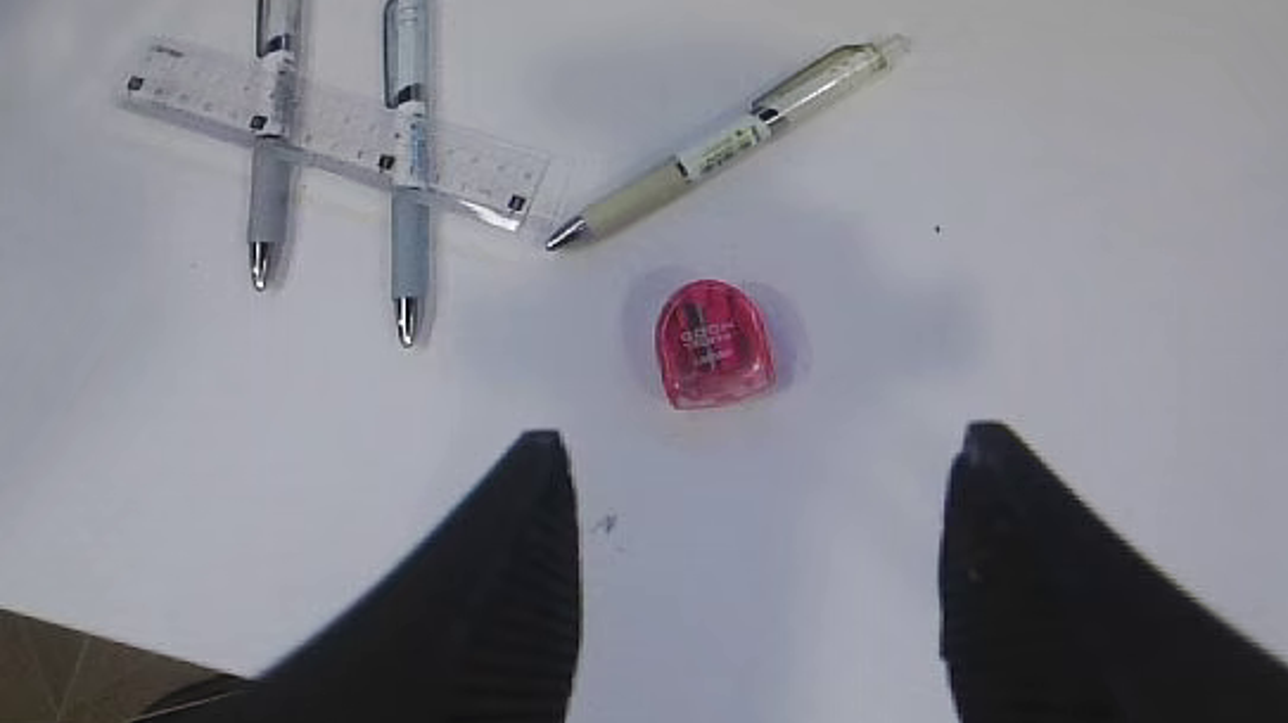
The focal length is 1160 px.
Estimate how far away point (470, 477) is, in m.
0.387
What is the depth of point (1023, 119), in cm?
41.8
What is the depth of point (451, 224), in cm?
41.4
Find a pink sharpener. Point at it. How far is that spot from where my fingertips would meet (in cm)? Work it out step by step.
Where the fingertips would meet: at (752, 459), depth: about 12.1 cm
Pink sharpener: at (712, 344), depth: about 37.8 cm
Forward = object depth - fingertip depth = 37.8 - 12.1 = 25.7 cm
Right of the fingertips: about -1.5 cm
Down from the fingertips: about 1.7 cm
Distance = sqrt(forward^2 + right^2 + down^2) = sqrt(25.7^2 + (-1.5)^2 + 1.7^2) = 25.8 cm
